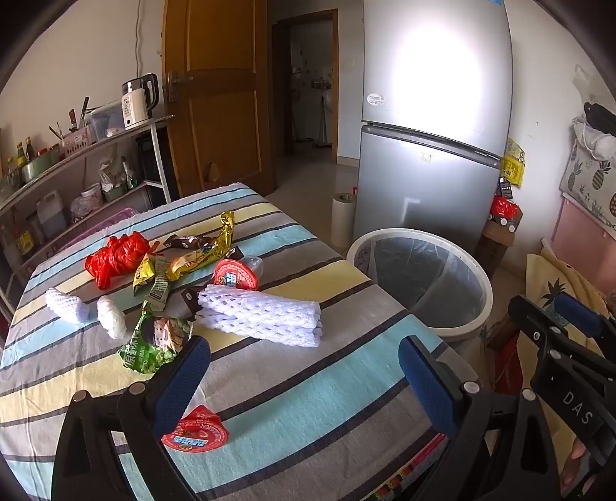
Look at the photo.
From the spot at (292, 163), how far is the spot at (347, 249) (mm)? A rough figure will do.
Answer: 1785 mm
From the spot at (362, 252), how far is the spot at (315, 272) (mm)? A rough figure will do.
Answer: 159 mm
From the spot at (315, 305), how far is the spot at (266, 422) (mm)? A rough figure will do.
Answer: 96 mm
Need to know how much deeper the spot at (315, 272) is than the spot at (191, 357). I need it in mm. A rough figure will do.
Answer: 173 mm
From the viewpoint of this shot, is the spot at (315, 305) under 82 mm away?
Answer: no
